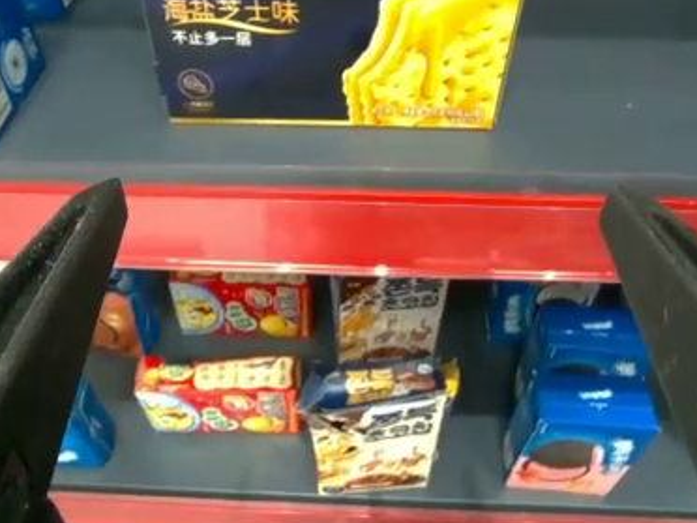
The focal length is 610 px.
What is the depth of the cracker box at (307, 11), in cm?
26.1
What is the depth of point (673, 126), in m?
0.297
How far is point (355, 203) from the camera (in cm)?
27.5
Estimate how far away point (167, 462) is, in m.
0.589
